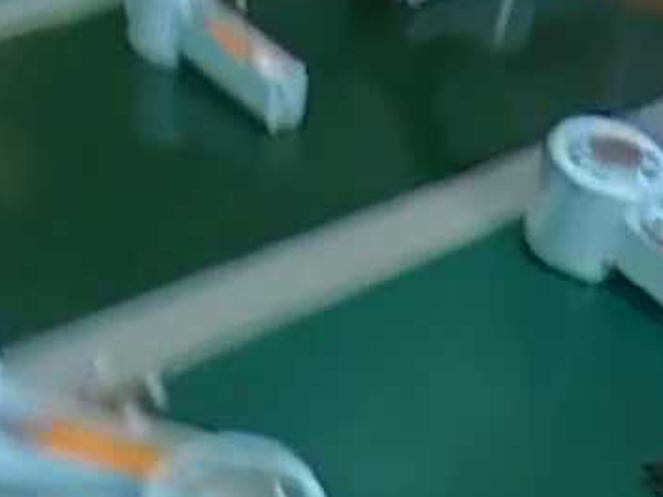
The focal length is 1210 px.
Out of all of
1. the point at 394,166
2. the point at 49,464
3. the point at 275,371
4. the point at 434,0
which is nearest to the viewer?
the point at 49,464

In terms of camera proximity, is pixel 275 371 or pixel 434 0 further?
pixel 434 0

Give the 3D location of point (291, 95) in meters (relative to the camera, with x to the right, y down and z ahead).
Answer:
(-0.022, -0.084, 0.665)

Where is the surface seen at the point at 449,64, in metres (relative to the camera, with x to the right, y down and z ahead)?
(0.103, -0.161, 1.076)

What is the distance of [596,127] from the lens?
0.620 metres

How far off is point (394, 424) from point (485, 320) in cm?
6.3

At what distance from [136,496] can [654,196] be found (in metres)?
0.297

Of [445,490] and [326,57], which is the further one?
[326,57]

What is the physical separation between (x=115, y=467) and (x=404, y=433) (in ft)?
0.564

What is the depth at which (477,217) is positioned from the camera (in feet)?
2.164

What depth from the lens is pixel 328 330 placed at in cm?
55.9

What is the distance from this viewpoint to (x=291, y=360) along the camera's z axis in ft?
1.830

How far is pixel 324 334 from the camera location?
1.831 ft

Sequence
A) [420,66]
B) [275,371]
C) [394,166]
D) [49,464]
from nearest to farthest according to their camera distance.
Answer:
1. [49,464]
2. [275,371]
3. [420,66]
4. [394,166]

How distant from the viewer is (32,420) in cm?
42.5

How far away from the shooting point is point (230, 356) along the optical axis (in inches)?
21.66

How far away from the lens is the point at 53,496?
412 millimetres

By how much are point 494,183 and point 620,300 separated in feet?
0.355

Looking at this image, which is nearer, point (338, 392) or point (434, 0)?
point (338, 392)

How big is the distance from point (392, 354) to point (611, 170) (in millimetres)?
139

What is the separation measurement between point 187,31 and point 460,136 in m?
0.550

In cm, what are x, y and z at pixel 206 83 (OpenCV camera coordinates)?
(-7.8, -10.2, 74.6)

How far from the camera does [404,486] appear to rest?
0.563 metres
